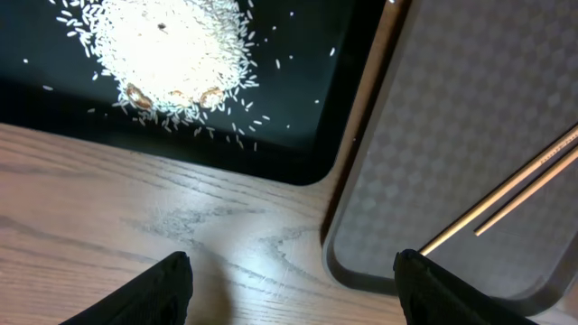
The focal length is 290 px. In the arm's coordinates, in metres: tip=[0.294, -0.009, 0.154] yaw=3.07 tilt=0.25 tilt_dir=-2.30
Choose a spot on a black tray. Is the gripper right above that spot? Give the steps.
Black tray: pixel (298, 135)
Where the gripper would land: (260, 154)
Error right in the picture ≈ 0.032 m
Error up in the picture ≈ 0.015 m
Picture right, in the arm's axes = (cos(yaw), sin(yaw)) = (cos(3.07), sin(3.07)) = (-0.997, 0.072)
Picture up, in the arm's axes = (-sin(yaw), cos(yaw)) = (-0.072, -0.997)
Move = error right * picture right + error up * picture up = 0.032 * (-0.997, 0.072) + 0.015 * (-0.072, -0.997) = (-0.033, -0.013) m
Goal = tip + move = (0.294, -0.009) + (-0.033, -0.013) = (0.261, -0.022) m
Distance to move = sqrt((-0.033)^2 + (-0.013)^2) = 0.035 m
Lined up (within 0.02 m)? 0.035 >= 0.02, so no
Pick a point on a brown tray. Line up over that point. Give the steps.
Brown tray: pixel (433, 135)
Where the gripper would land: (260, 154)
Error right in the picture ≈ 0.157 m
Error up in the picture ≈ 0.014 m
Picture right, in the arm's axes = (cos(yaw), sin(yaw)) = (cos(3.07), sin(3.07)) = (-0.997, 0.072)
Picture up, in the arm's axes = (-sin(yaw), cos(yaw)) = (-0.072, -0.997)
Move = error right * picture right + error up * picture up = 0.157 * (-0.997, 0.072) + 0.014 * (-0.072, -0.997) = (-0.158, -0.003) m
Goal = tip + move = (0.294, -0.009) + (-0.158, -0.003) = (0.136, -0.012) m
Distance to move = sqrt((-0.158)^2 + (-0.003)^2) = 0.158 m
Already lined up (within 0.02 m)? 0.158 >= 0.02, so no
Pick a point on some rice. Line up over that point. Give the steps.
Rice: pixel (172, 45)
Where the gripper would land: (260, 154)
Error right in the picture ≈ -0.065 m
Error up in the picture ≈ 0.086 m
Picture right, in the arm's axes = (cos(yaw), sin(yaw)) = (cos(3.07), sin(3.07)) = (-0.997, 0.072)
Picture up, in the arm's axes = (-sin(yaw), cos(yaw)) = (-0.072, -0.997)
Move = error right * picture right + error up * picture up = -0.065 * (-0.997, 0.072) + 0.086 * (-0.072, -0.997) = (0.059, -0.090) m
Goal = tip + move = (0.294, -0.009) + (0.059, -0.090) = (0.353, -0.099) m
Distance to move = sqrt(0.059^2 + (-0.090)^2) = 0.108 m
Already lined up (within 0.02 m)? 0.108 >= 0.02, so no
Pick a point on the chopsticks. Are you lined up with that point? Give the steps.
Chopsticks: pixel (499, 196)
Where the gripper would land: (260, 154)
Error right in the picture ≈ 0.240 m
Error up in the picture ≈ -0.049 m
Picture right, in the arm's axes = (cos(yaw), sin(yaw)) = (cos(3.07), sin(3.07)) = (-0.997, 0.072)
Picture up, in the arm's axes = (-sin(yaw), cos(yaw)) = (-0.072, -0.997)
Move = error right * picture right + error up * picture up = 0.240 * (-0.997, 0.072) + (-0.049) * (-0.072, -0.997) = (-0.236, 0.066) m
Goal = tip + move = (0.294, -0.009) + (-0.236, 0.066) = (0.058, 0.057) m
Distance to move = sqrt((-0.236)^2 + 0.066^2) = 0.245 m
Lined up (within 0.02 m)? 0.245 >= 0.02, so no
